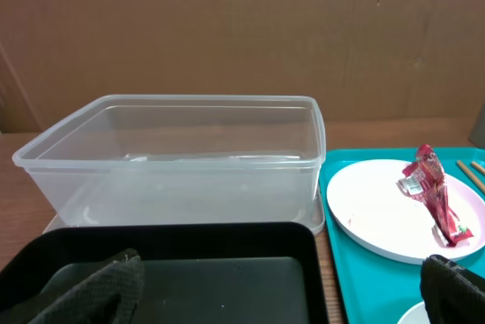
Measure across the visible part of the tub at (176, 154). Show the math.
True span: about 29.7 cm
Edge pixels: (12, 160), (321, 164)
Span in pixels = sqrt((321 - 12)^2 + (164 - 160)^2) = 309 px
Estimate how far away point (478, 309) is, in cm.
6.9
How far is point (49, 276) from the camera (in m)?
0.279
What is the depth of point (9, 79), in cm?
55.0
